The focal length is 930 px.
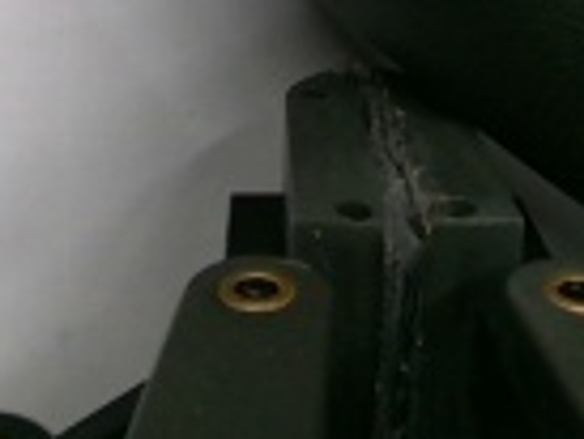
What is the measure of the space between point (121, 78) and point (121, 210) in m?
0.020

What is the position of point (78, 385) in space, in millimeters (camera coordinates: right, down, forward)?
(-25, 19, 110)

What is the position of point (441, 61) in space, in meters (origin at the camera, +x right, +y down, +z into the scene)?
(0.013, -0.014, 0.081)

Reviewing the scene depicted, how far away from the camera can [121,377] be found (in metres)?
0.111

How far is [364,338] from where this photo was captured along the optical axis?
0.265 ft

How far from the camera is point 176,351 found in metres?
0.065

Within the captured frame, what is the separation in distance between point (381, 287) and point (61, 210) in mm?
53

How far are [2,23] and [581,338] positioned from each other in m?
0.092

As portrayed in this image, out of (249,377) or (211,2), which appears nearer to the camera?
(249,377)

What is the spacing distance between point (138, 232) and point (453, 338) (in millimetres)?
50

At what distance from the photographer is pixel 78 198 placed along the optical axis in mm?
118

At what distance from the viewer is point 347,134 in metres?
0.089

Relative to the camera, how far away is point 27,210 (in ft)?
0.382

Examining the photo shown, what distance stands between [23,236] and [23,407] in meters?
0.021

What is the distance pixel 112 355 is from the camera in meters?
0.111

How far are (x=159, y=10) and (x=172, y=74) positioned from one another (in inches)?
0.43

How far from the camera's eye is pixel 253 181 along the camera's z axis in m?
0.123

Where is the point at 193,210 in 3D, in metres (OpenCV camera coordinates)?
(-0.013, -0.001, 0.120)

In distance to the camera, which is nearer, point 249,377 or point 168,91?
point 249,377

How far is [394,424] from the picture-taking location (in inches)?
3.34
